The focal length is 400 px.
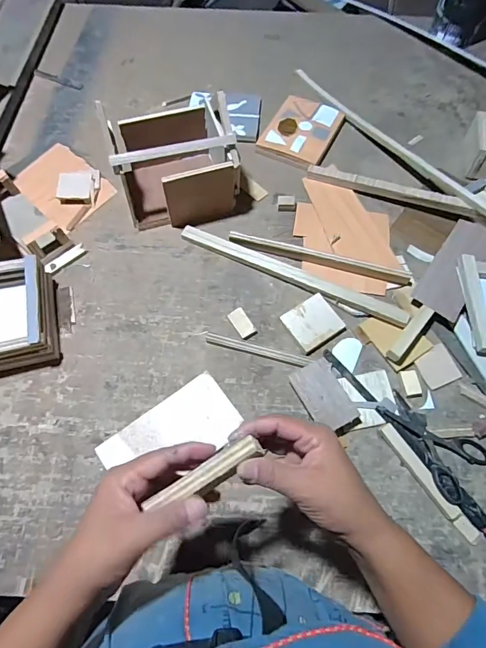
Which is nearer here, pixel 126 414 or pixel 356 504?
pixel 356 504

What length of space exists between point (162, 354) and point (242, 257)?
8.06 inches

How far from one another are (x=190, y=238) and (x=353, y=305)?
291 millimetres

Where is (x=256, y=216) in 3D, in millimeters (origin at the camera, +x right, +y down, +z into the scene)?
(24, -189, 699)

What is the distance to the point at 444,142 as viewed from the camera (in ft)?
2.597

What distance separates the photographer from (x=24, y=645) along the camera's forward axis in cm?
26.4

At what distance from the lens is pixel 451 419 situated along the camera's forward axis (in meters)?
0.555

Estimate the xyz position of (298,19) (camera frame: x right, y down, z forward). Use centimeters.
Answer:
(13.8, -75.2, 98.1)

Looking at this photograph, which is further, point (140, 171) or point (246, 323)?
point (140, 171)

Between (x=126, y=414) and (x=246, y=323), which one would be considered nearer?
(x=126, y=414)

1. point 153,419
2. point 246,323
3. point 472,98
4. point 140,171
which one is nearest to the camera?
point 153,419

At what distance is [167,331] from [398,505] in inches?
15.49

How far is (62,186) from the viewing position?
690 millimetres

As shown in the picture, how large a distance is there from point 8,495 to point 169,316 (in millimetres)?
313

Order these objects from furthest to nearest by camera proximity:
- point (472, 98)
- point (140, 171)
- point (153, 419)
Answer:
point (472, 98) → point (140, 171) → point (153, 419)

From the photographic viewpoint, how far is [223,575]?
1.122 feet

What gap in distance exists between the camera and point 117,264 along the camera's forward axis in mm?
651

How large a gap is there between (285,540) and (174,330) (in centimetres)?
32.2

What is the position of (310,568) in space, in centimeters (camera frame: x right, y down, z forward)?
(8.0, 29.1, 47.2)

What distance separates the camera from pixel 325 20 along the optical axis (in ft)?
3.184

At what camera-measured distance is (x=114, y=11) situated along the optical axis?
944 millimetres

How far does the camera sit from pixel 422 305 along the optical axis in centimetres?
60.3

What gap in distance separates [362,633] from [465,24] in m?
1.115
